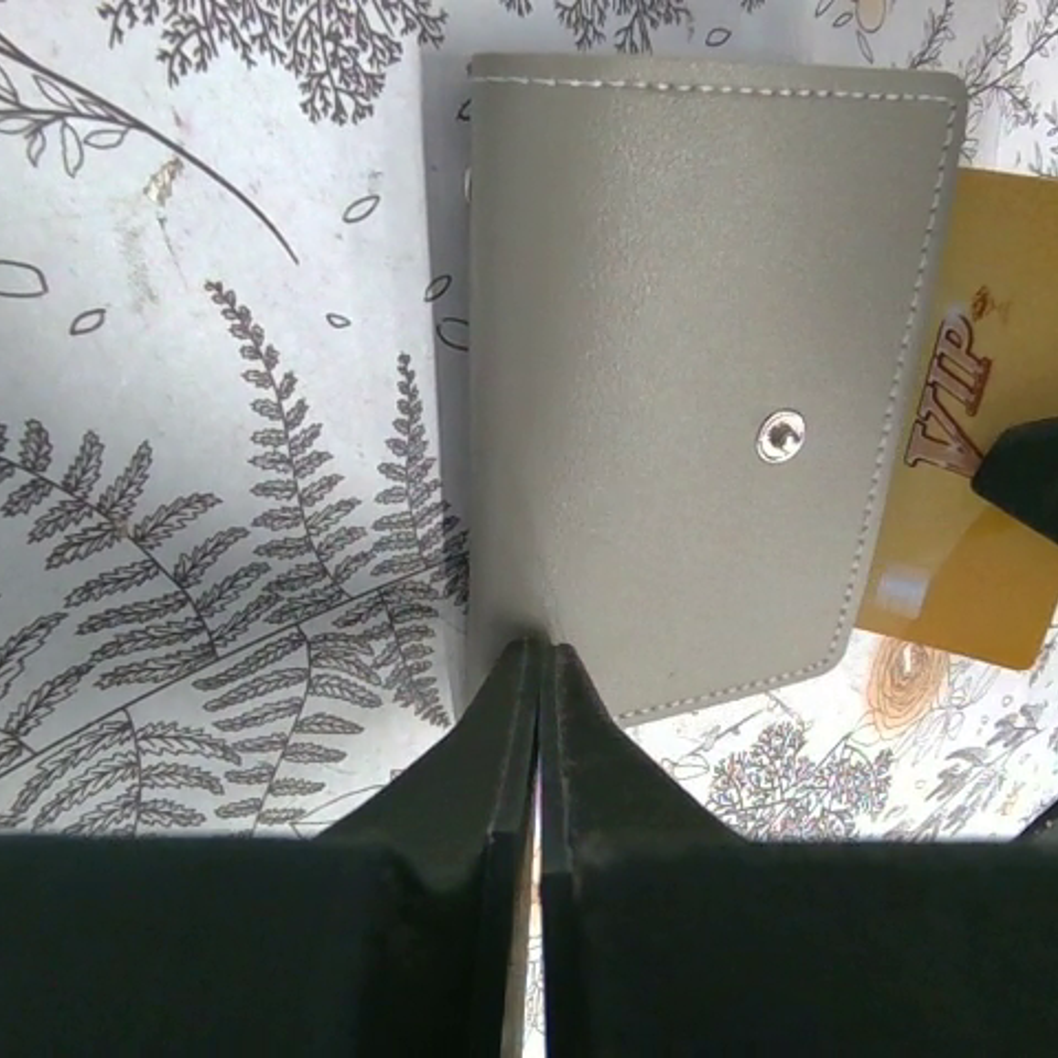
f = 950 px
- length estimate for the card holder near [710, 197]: 10.0cm
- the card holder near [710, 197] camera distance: 12.8cm
